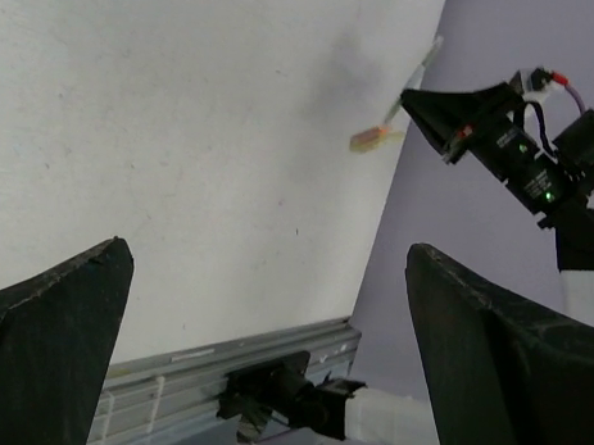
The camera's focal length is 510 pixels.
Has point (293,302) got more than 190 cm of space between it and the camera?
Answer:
No
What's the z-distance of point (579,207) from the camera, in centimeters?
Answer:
Approximately 52.8 cm
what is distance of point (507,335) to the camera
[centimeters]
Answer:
Approximately 8.3 cm
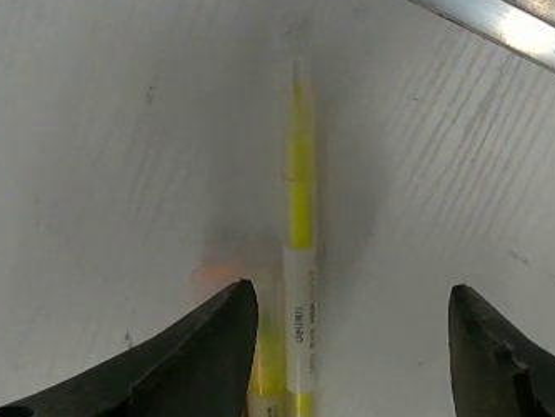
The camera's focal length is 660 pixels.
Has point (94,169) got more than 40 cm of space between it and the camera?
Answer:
No
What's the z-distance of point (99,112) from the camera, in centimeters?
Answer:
Approximately 18.0 cm
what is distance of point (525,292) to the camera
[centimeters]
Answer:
Approximately 19.4 cm
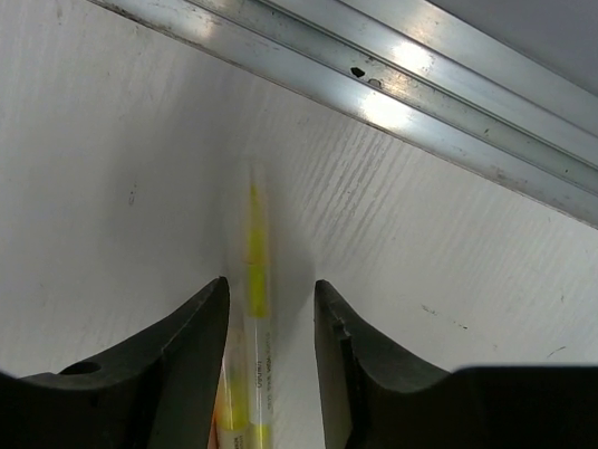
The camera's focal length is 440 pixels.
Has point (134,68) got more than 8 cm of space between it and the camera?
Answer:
Yes
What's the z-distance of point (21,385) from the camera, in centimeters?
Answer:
Approximately 3.9 cm
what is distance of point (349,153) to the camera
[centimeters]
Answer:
Approximately 14.2 cm
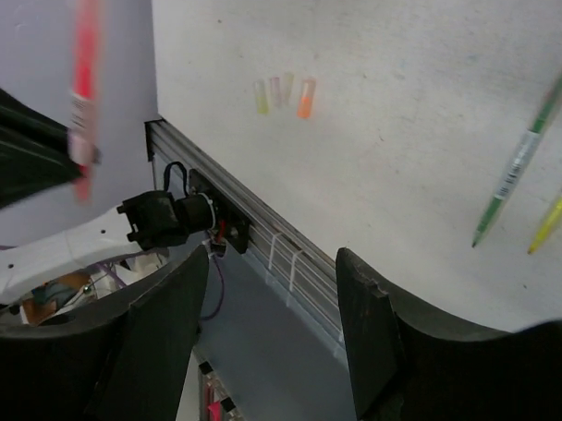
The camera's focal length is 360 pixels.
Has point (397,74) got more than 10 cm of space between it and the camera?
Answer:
Yes
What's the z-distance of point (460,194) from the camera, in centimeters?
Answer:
Approximately 27.4 cm
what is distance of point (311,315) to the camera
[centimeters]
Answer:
Approximately 48.3 cm
